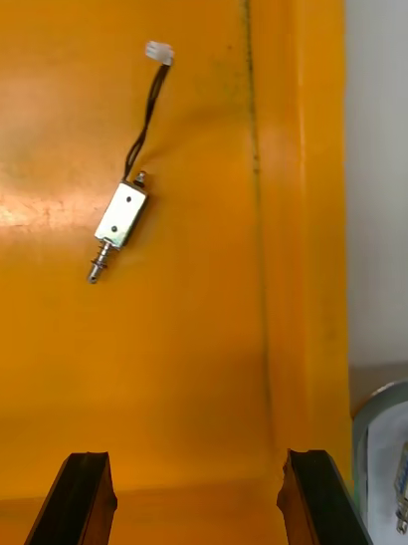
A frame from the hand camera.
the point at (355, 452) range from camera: 20.1cm
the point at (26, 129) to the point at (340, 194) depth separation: 5.7cm
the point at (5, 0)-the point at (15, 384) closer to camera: The point at (5, 0)
